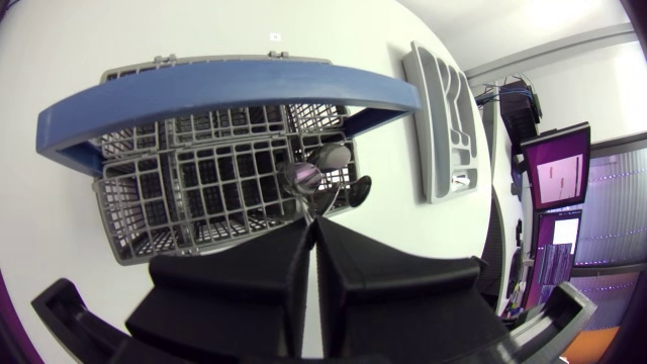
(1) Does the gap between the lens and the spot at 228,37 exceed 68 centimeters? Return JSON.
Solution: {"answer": false}
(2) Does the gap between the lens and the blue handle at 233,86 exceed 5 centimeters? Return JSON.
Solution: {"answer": true}
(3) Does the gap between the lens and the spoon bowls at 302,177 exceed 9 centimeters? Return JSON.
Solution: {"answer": true}
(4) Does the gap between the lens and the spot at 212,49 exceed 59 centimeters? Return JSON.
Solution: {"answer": false}
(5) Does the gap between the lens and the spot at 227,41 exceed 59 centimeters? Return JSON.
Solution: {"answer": false}
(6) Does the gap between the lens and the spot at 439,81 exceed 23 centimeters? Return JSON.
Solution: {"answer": true}
